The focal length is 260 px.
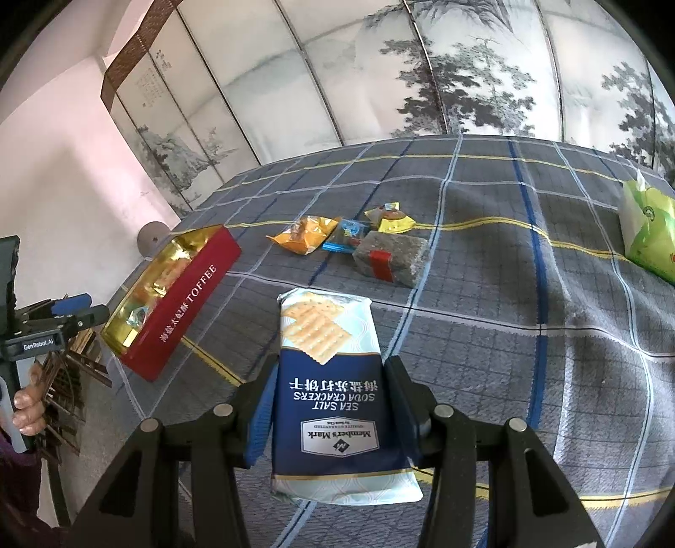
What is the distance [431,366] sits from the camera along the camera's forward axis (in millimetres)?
155

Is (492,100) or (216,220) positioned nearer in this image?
(216,220)

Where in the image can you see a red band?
(382, 266)

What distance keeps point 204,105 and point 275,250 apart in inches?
55.76

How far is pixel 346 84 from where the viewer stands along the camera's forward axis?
2.599 ft

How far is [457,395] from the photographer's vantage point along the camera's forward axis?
135 millimetres

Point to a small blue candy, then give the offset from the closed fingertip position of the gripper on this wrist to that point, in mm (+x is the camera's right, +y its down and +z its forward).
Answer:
(349, 231), offset (16, -98, 129)

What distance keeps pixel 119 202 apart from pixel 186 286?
3125mm

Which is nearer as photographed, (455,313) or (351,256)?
(455,313)

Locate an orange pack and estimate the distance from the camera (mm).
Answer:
(306, 234), 264 mm

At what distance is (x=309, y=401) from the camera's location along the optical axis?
3.81 inches

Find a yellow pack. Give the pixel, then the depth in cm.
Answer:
(390, 216), 25.1 cm

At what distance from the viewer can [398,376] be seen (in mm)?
96

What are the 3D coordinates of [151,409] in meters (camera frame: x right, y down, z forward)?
(-0.198, 0.129, 0.210)

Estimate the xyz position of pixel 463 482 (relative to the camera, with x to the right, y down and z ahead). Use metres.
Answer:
(0.032, 0.047, 0.044)

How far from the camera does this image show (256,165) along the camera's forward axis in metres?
1.305

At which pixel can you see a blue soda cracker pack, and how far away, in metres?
(333, 400), 0.097 metres

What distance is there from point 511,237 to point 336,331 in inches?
6.81

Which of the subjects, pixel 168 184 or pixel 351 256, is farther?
pixel 168 184

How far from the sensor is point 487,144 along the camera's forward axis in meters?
0.355

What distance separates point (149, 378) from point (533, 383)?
363mm

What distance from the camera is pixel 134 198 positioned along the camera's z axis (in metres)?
2.269

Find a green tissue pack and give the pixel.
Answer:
[649, 236]
